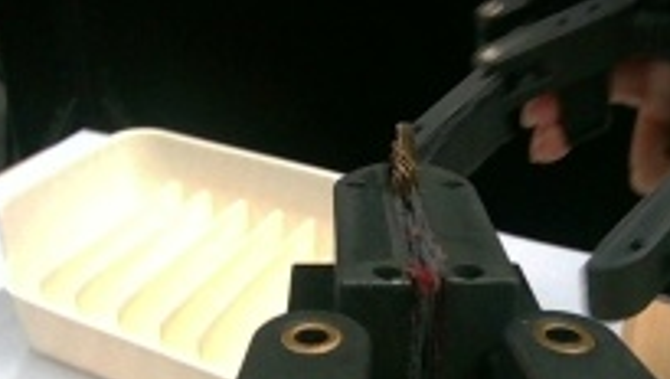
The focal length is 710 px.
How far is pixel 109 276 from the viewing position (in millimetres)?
388

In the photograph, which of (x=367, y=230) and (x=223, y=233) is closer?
(x=367, y=230)

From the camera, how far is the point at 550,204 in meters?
0.729

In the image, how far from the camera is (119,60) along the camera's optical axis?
1334 mm

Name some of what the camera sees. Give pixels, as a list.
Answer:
- pouch (400,151)

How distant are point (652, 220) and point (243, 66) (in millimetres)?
1014

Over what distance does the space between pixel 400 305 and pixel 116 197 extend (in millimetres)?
413

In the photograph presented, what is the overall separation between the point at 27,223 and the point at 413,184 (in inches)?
13.88

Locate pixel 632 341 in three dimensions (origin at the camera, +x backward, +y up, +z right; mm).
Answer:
(-481, -104, 202)

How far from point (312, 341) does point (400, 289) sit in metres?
0.012

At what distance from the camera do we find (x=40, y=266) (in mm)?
414

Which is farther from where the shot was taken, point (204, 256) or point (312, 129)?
point (312, 129)

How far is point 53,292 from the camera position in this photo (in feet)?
1.253

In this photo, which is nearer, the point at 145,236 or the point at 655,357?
the point at 145,236

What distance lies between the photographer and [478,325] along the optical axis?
3.10 inches

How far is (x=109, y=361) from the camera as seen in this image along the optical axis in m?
0.375

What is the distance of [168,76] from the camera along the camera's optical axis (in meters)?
1.260

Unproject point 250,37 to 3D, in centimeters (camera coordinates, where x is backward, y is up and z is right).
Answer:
(-110.0, 23.4, -13.2)
